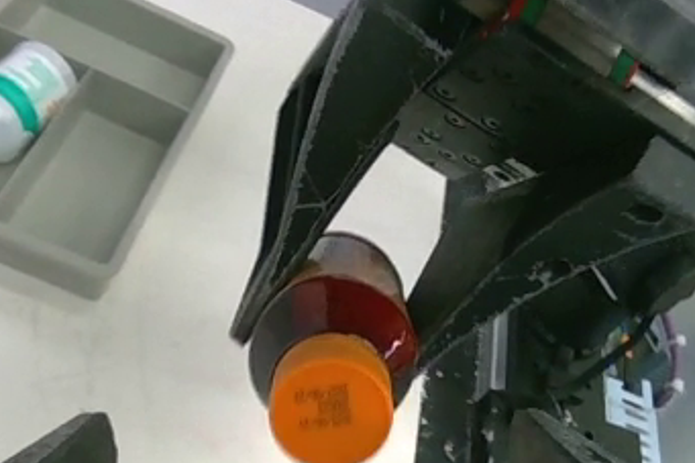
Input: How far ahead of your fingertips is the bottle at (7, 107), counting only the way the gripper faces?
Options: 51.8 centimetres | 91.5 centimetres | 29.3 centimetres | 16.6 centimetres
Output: 29.3 centimetres
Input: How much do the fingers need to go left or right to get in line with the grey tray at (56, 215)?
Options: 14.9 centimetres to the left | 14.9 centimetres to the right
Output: 14.9 centimetres to the left
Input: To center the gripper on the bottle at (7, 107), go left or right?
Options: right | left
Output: left
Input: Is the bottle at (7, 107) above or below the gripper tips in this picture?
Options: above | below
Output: above
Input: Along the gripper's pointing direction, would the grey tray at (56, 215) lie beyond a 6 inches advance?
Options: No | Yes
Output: Yes
